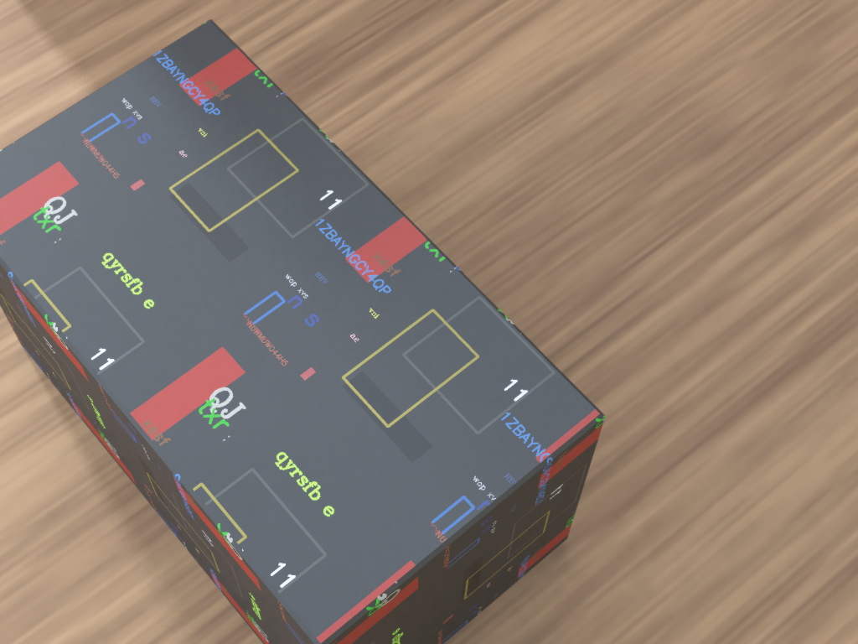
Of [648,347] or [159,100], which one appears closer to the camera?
[159,100]

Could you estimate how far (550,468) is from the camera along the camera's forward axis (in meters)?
0.262

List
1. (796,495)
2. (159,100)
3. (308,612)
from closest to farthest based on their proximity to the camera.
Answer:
(308,612) < (159,100) < (796,495)

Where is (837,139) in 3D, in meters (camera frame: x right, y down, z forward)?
(0.110, -0.049, 0.379)

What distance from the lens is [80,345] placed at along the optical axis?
0.267m

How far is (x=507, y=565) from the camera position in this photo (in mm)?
299

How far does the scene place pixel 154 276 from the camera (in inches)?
10.80

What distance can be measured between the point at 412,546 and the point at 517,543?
46 millimetres

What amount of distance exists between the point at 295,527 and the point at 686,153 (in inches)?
6.91

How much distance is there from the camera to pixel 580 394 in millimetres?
264

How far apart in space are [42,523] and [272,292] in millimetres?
94

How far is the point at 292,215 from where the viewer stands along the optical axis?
0.923 feet

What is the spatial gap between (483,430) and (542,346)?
0.091 metres

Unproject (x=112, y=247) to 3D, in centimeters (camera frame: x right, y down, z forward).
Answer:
(-6.2, -1.5, 27.7)

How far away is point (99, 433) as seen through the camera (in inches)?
12.71

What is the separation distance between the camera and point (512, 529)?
0.277 metres

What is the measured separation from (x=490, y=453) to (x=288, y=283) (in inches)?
2.06

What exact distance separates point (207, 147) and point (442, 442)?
81mm

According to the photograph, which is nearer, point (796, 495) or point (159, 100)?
point (159, 100)

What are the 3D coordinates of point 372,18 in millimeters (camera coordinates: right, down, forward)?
(-16, -85, 395)

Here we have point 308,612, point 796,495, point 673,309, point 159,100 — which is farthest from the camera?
point 673,309

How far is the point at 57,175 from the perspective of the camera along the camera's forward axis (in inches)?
11.21

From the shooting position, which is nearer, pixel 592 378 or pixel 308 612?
pixel 308 612
